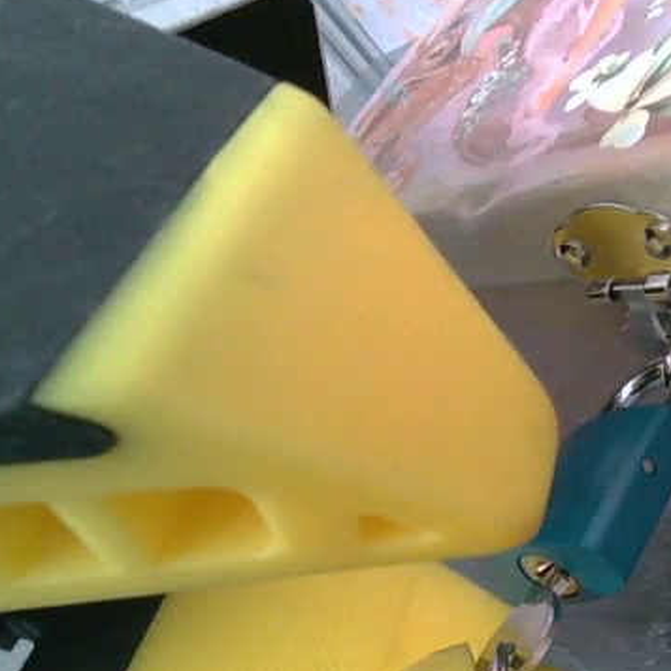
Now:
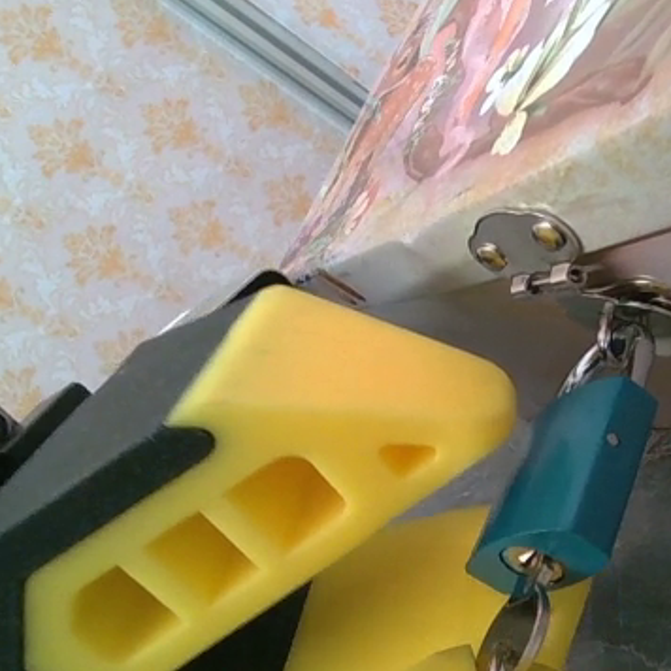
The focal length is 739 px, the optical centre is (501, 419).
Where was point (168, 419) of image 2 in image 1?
moved
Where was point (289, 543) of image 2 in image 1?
moved
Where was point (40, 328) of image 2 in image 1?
out of view
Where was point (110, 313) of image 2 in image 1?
hidden
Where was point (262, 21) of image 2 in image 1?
out of view
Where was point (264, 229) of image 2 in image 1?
hidden
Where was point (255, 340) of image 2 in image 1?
moved
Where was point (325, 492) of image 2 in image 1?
moved
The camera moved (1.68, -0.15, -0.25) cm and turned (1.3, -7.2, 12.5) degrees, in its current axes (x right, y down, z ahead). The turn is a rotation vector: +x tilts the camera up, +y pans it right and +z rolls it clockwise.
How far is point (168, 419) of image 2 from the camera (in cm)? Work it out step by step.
Same point in image 1: it moved, so can't triangulate
Depth by eye ≈ 7.5 cm
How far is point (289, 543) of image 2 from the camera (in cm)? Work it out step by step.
Same point in image 1: it moved, so can't triangulate
Depth by eye ≈ 8.6 cm
